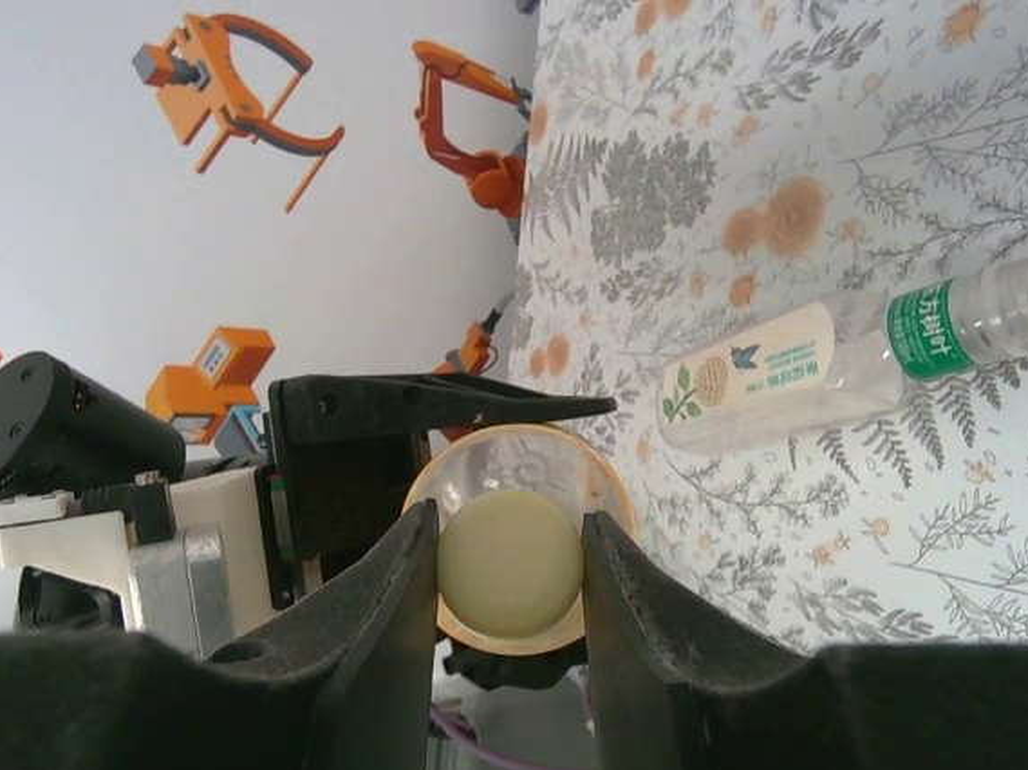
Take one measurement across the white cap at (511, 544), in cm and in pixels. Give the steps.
Actual size ≈ 2.9 cm
Edges: (511, 490), (511, 637)
Size in pixels = 637 - 490 = 147 px
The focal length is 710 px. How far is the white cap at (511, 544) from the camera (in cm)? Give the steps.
Distance = focal length × actual size / size in pixels = 710 × 2.9 / 147 = 14.0 cm
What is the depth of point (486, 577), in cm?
13.7
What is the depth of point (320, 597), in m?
0.095
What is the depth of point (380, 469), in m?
0.271
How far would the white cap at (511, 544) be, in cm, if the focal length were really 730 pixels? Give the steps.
Distance = focal length × actual size / size in pixels = 730 × 2.9 / 147 = 14.4 cm
